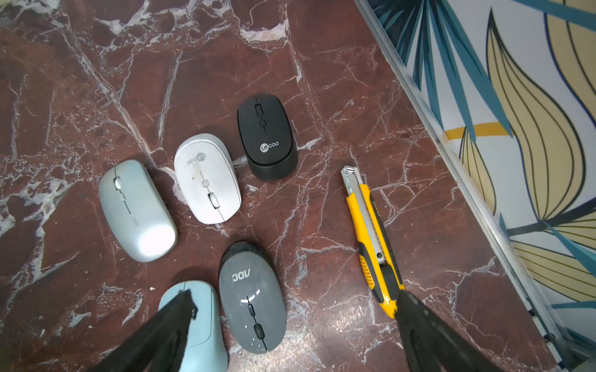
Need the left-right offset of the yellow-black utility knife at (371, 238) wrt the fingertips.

right by 3.3 inches

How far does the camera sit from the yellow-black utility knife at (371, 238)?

about 9.0 inches

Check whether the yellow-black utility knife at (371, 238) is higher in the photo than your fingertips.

yes

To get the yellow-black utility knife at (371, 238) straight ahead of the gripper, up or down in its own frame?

down

